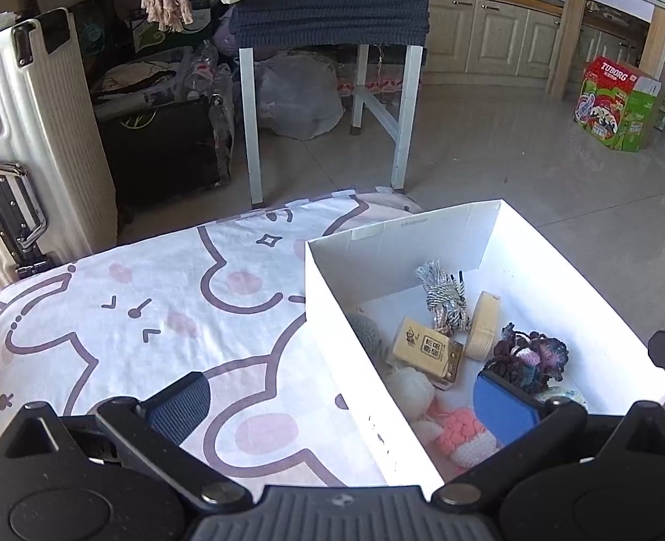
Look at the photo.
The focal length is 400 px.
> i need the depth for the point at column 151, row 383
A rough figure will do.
39 centimeters
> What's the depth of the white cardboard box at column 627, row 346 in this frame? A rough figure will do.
32 centimeters
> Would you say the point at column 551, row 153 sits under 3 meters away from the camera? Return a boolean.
true
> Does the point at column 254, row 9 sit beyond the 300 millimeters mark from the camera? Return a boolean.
true
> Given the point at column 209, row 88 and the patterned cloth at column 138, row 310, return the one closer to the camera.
the patterned cloth at column 138, row 310
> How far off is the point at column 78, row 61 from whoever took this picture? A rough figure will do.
57 centimeters
